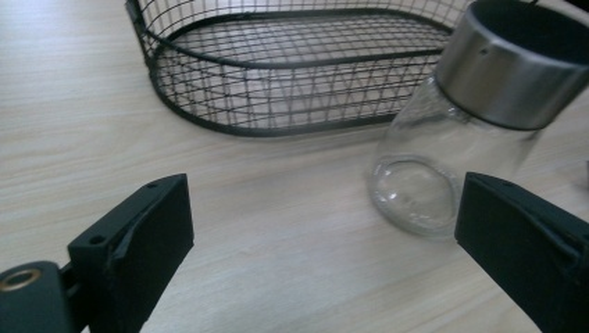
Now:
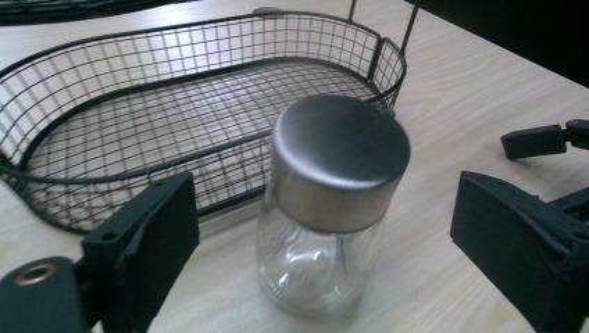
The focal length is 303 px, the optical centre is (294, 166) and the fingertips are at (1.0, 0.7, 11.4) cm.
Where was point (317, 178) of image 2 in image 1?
[525, 53]
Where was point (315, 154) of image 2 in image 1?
[519, 36]
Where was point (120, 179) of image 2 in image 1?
[267, 68]
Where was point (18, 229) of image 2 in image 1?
[152, 113]
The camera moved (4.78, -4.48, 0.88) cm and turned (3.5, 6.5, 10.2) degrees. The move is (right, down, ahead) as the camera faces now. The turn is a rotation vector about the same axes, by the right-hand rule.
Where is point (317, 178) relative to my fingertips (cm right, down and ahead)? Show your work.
Same point in image 1: (525, 53)
Lens distortion: small
Without the rotation = (525, 53) rotated by (-3.5, -6.5, -10.2) degrees = (451, 48)
Disparity in x = 451 − 317 = 134 px
Pixels from centre = 451 − 294 = 157 px
Depth = (focal length × move right − pixels from centre × move ahead) / disparity = (303 × 4.78 − 157 × 0.88) / 134 = (1448.34 − 138.16) / 134 = 1310.18 / 134 = 9.8 cm
Right of the camera = (x − centre x) × depth / focal length = (317 − 294) × 9.8 / 303 = 0.7 cm
Down from the camera = (y − centre y) × depth / focal length = (178 − 166) × 9.8 / 303 = 0.4 cm
Offset = (right, down, depth) − fingertips = (0.7, 0.4, 9.8) − (1.0, 0.7, 11.4) = (-0.3, -0.3, -1.6) cm
Between the fingers? yes
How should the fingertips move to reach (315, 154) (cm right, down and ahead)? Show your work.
Same point in image 1: (519, 36)
Lens distortion: small
Without the rotation = (519, 36) rotated by (-3.5, -6.5, -10.2) degrees = (443, 34)
Disparity in x = 443 − 315 = 128 px
Pixels from centre = 443 − 294 = 149 px
Depth = (focal length × move right − pixels from centre × move ahead) / disparity = (303 × 4.78 − 149 × 0.88) / 128 = (1448.34 − 131.12) / 128 = 1317.22 / 128 = 10.3 cm
Right of the camera = (x − centre x) × depth / focal length = (315 − 294) × 10.3 / 303 = 0.7 cm
Down from the camera = (y − centre y) × depth / focal length = (154 − 166) × 10.3 / 303 = -0.4 cm
Offset = (right, down, depth) − fingertips = (0.7, -0.4, 10.3) − (1.0, 0.7, 11.4) = (-0.3, -1.1, -1.1) cm
Between the fingers? maybe
